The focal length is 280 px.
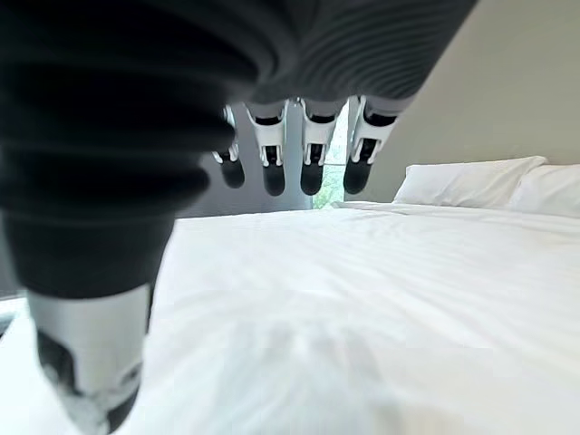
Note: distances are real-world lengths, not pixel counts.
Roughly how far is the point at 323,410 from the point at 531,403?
0.274 feet

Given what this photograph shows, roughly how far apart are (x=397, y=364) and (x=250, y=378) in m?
0.072

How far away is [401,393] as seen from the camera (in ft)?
0.405

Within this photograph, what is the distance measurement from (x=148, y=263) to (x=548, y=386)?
16.7 cm

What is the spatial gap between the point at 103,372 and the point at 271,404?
0.082 meters

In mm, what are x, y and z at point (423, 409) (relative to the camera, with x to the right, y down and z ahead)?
(59, 72, 115)

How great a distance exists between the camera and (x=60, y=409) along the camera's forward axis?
0.124 meters

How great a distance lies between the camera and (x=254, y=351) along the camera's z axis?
15.7 cm

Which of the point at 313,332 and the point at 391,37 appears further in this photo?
the point at 313,332

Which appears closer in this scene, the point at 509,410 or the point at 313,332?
the point at 509,410

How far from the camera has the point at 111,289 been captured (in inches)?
2.28

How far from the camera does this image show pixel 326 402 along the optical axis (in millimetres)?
122

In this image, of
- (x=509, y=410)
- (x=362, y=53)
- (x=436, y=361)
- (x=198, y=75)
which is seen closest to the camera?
(x=198, y=75)

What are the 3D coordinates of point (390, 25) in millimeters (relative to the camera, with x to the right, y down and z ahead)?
(26, -48, 67)

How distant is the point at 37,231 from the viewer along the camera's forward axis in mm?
50

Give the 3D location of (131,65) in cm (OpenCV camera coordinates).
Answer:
(-2.3, -2.6, 4.6)

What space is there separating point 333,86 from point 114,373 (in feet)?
0.306

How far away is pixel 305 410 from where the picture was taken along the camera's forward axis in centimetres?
11.8

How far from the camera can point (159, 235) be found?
63mm

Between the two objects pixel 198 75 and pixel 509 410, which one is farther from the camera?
pixel 509 410

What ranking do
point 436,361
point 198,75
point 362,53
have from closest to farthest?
point 198,75 < point 362,53 < point 436,361

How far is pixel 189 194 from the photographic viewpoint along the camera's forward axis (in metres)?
0.063

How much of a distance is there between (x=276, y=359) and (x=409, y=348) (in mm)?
70
